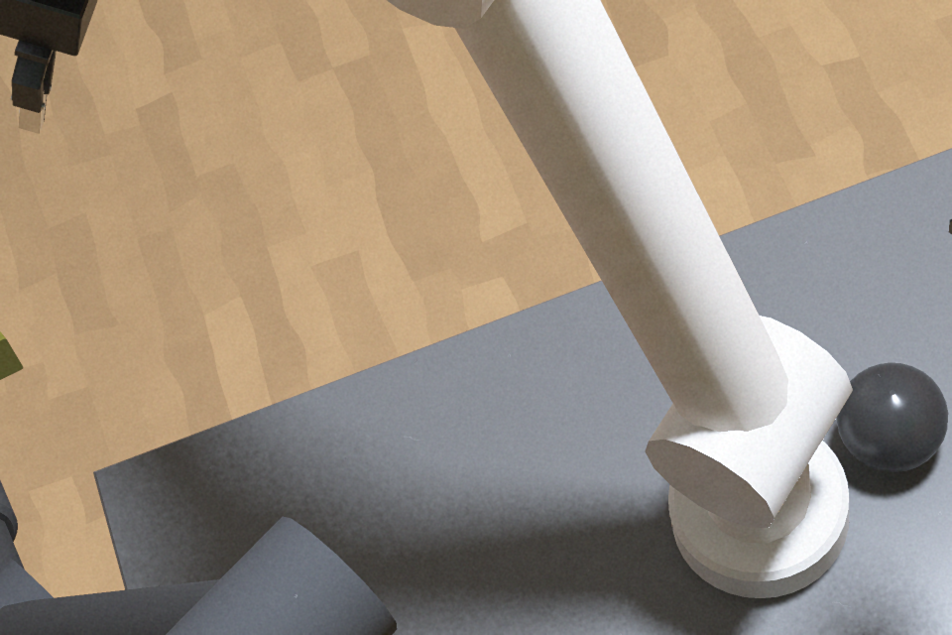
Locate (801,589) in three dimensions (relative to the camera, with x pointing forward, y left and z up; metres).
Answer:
(1.341, -0.197, -0.164)

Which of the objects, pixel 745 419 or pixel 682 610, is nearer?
pixel 745 419

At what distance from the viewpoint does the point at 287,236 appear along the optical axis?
2.590m

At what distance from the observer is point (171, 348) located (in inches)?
100.06

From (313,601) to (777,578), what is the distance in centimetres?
56.3

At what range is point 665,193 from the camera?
106.9cm

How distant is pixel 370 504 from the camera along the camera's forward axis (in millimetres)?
1415

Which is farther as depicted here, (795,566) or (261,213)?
(261,213)

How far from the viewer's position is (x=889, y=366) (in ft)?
4.390

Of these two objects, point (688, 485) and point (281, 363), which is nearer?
point (688, 485)

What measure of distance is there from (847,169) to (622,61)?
60.48 inches

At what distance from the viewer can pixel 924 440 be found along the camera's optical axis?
1322mm

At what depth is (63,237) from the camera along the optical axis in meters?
2.639

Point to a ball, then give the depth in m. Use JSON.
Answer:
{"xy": [893, 418], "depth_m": 1.317}

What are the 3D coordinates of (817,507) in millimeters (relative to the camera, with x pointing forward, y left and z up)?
(1327, -204, -113)

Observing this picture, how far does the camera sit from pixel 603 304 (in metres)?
1.457

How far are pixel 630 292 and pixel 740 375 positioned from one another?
3.74 inches

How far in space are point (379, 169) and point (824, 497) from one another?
1354mm
